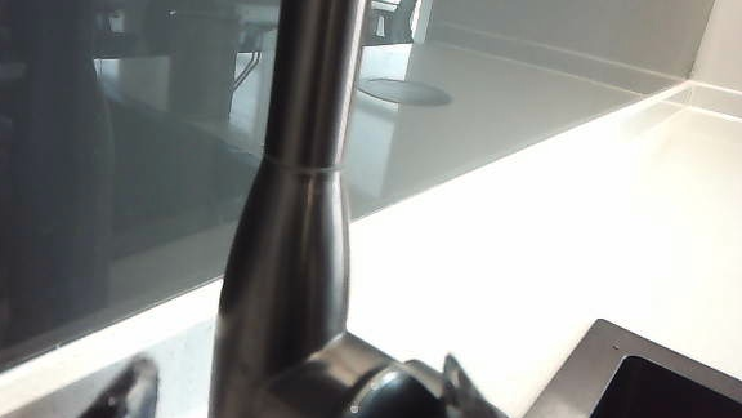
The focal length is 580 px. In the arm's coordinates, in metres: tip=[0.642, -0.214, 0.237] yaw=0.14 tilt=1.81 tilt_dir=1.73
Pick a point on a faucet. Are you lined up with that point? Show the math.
Faucet: at (303, 92)
Where the gripper would land, going straight down: below the picture
Error right in the picture ≈ -0.002 m
Error up in the picture ≈ 0.012 m
Picture right, in the arm's axes = (cos(yaw), sin(yaw)) = (cos(0.14), sin(0.14)) = (0.990, 0.140)
Picture up, in the arm's axes = (-sin(yaw), cos(yaw)) = (-0.140, 0.990)
Move = error right * picture right + error up * picture up = -0.002 * (0.990, 0.140) + 0.012 * (-0.140, 0.990) = (-0.004, 0.012) m
New position = tip + move = (0.642, -0.214) + (-0.004, 0.012) = (0.638, -0.202) m
Distance to move = sqrt((-0.004)^2 + 0.012^2) = 0.013 m
Lined up (within 0.02 m)? 0.013 < 0.02, so yes
